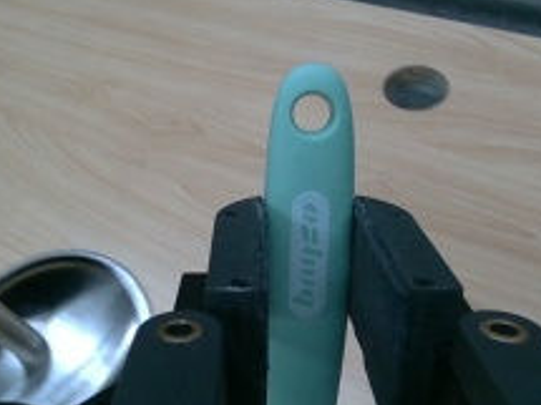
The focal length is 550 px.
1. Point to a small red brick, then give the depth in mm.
No small red brick in view.
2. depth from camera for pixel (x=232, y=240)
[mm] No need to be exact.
90
